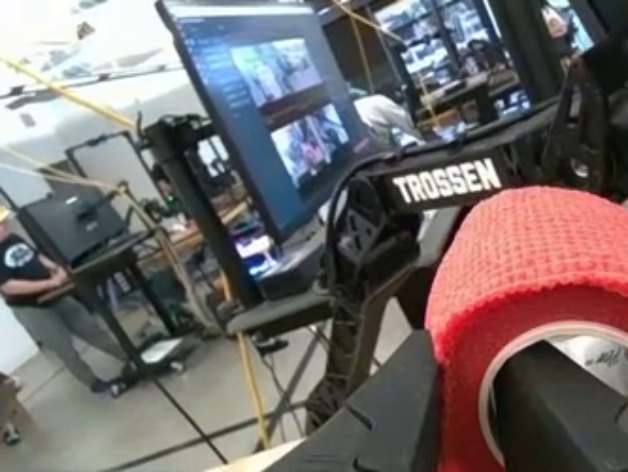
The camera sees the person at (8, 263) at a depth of 404.4 centimeters.
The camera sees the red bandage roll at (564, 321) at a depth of 8.7 centimeters.
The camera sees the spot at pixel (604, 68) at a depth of 25.8 centimeters.
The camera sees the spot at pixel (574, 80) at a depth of 27.0 centimeters.
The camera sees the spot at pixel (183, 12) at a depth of 101.7 centimeters.
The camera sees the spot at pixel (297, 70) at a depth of 133.7 centimeters.
